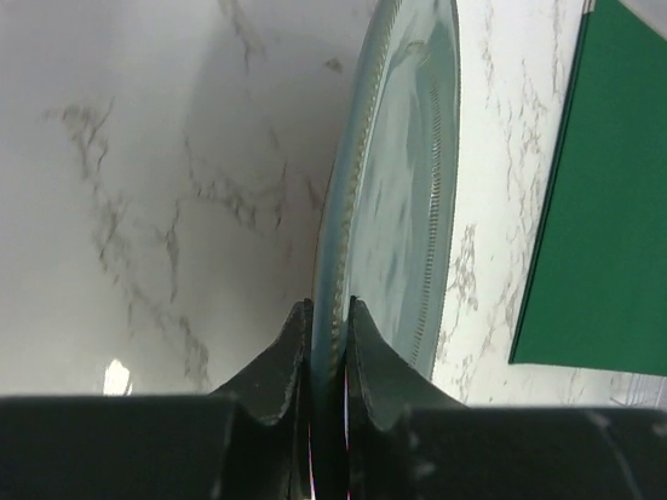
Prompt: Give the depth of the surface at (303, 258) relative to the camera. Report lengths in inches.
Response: Somewhere near 8.8 inches.

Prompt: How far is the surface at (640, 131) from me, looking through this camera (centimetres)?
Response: That's 42.2 centimetres.

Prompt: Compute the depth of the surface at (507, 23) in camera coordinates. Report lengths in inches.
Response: Maybe 12.2 inches.

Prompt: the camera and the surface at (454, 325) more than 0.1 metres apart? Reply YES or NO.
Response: YES

